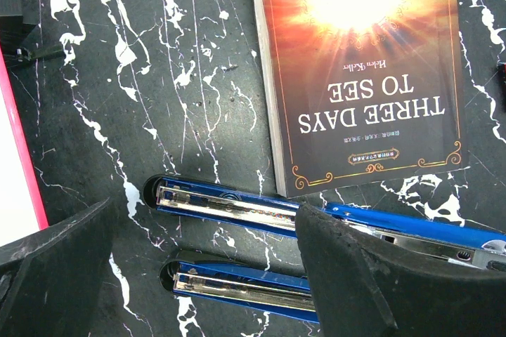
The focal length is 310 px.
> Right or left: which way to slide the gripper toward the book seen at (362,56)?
right
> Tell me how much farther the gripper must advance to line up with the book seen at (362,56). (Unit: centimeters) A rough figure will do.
12
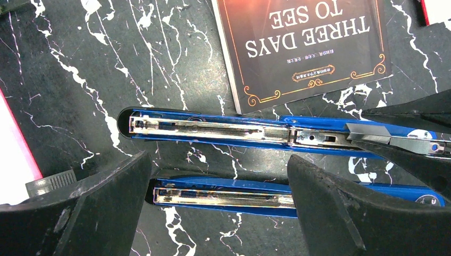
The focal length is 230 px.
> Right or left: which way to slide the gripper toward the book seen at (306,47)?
right
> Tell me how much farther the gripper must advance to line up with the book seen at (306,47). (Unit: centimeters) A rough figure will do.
10
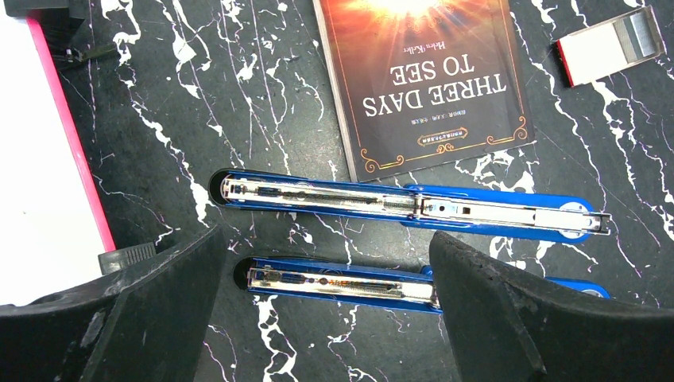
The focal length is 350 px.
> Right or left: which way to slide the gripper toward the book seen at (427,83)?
right
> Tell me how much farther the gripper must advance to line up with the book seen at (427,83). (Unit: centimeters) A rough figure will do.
14
